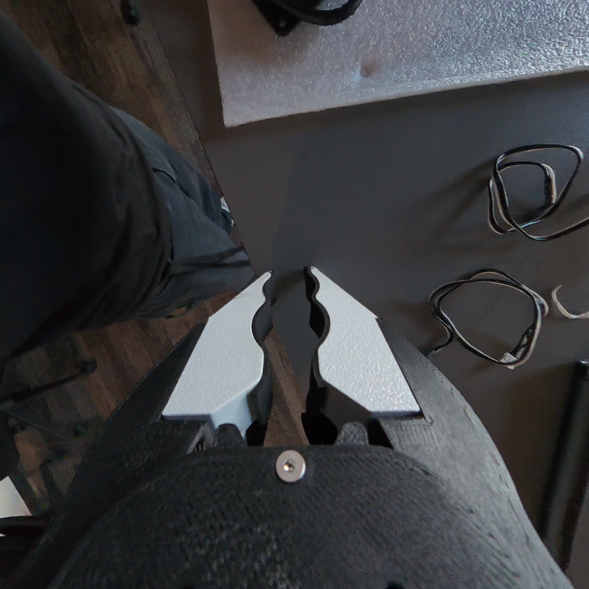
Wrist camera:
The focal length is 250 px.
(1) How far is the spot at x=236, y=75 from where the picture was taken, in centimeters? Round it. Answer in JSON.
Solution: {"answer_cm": 14}
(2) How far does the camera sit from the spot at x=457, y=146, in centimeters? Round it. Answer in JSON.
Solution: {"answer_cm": 14}
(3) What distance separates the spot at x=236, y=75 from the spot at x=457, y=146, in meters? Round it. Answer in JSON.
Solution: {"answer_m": 0.13}
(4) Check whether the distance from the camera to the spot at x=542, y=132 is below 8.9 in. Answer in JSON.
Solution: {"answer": true}
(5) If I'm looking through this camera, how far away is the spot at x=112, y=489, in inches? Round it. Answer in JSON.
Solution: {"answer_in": 2}
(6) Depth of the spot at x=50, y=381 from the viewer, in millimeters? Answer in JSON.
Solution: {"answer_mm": 1385}
